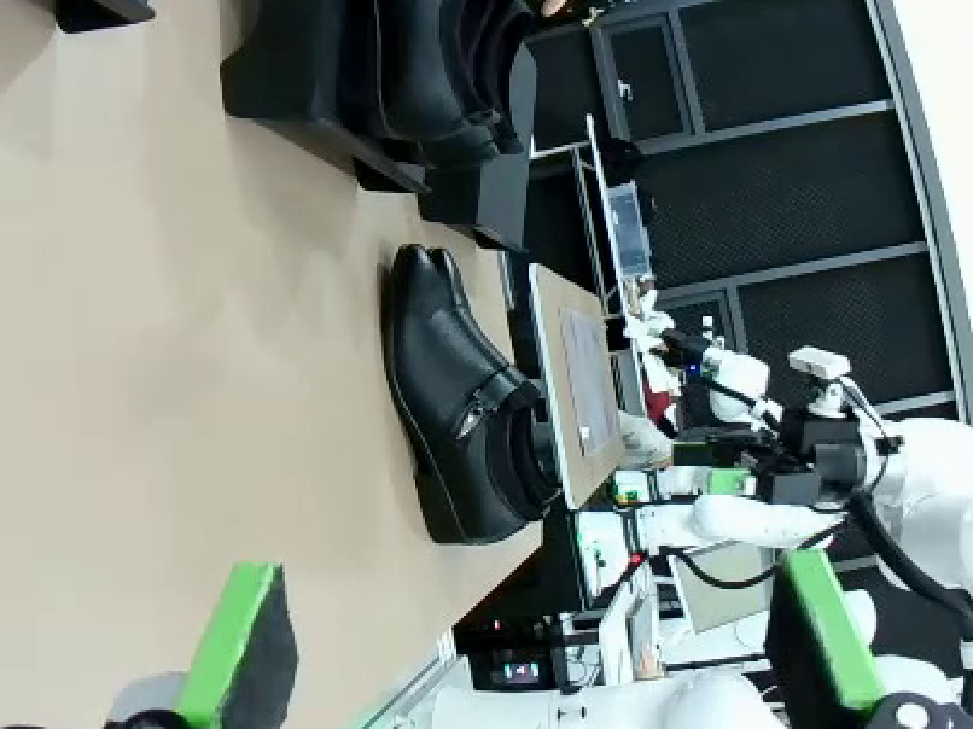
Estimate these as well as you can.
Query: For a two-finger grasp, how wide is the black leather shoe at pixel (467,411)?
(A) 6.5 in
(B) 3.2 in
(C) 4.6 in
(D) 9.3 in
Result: C
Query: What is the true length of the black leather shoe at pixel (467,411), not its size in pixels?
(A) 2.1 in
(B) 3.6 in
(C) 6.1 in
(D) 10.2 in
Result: D
